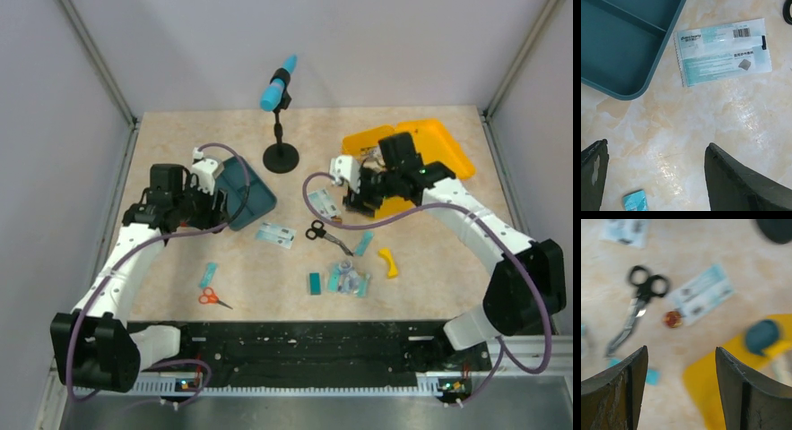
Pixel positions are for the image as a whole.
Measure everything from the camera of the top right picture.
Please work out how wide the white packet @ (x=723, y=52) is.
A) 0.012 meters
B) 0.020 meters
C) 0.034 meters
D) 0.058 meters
D)
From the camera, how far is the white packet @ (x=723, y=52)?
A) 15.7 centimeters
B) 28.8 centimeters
B)
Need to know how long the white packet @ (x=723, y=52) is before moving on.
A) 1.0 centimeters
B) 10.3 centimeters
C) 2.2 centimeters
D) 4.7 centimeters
B)
